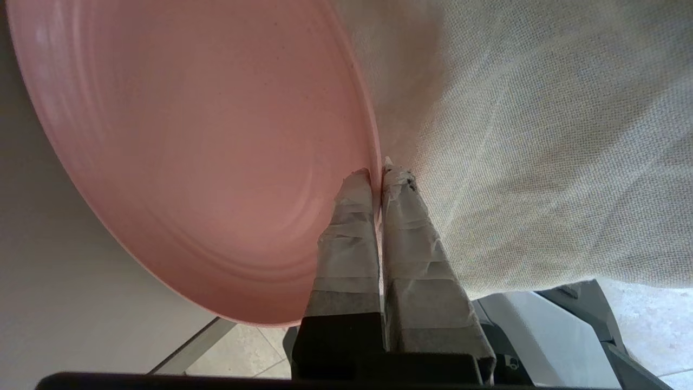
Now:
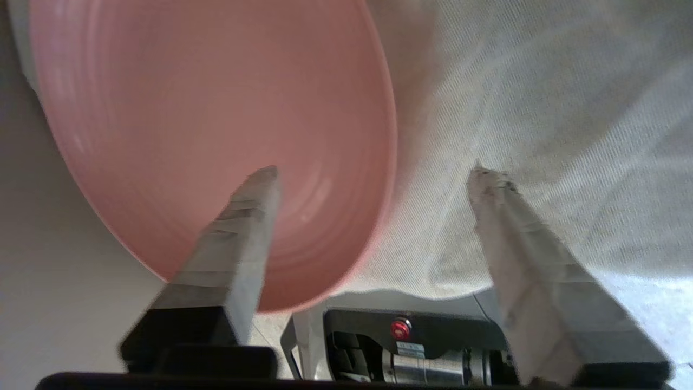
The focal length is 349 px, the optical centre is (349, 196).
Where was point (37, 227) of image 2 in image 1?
[41, 232]
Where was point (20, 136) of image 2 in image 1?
[25, 142]
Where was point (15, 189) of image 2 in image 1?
[20, 195]
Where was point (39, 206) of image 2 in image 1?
[44, 211]
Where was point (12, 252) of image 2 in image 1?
[17, 257]
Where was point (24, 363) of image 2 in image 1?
[28, 368]
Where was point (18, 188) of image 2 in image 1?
[23, 194]
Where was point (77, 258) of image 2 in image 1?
[81, 263]
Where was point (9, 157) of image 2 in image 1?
[15, 163]
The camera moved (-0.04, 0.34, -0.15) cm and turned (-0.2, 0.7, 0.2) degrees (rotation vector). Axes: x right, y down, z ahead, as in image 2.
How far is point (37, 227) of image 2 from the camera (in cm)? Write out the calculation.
Same point in image 1: (41, 232)
Lens distortion: small
Without the rotation = (41, 232) rotated by (0.2, -0.7, -0.2) degrees = (34, 232)
Parallax in y = 232 - 227 = 5 px, too small to triangulate
Depth ≈ 20.7 cm
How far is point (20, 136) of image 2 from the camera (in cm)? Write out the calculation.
Same point in image 1: (25, 142)
Lens distortion: small
Without the rotation = (25, 142) rotated by (0.2, -0.7, -0.2) degrees = (17, 141)
Parallax in y = 141 - 136 = 5 px, too small to triangulate
Depth ≈ 20.8 cm
